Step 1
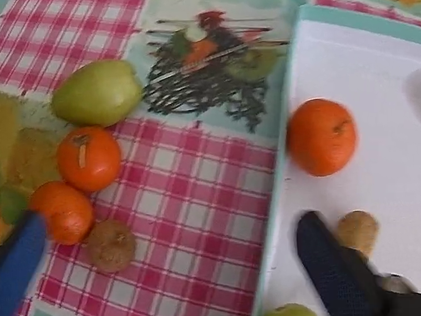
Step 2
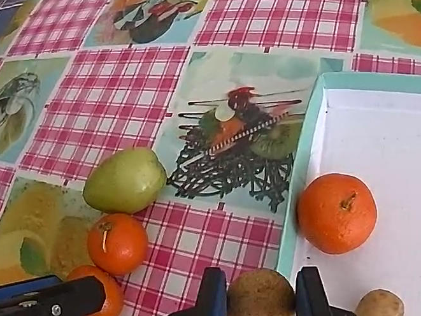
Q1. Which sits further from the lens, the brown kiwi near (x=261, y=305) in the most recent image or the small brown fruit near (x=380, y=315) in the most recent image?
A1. the small brown fruit

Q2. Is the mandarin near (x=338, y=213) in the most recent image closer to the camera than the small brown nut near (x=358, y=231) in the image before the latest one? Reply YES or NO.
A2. NO

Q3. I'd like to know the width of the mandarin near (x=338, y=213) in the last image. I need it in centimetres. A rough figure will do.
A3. 4 cm

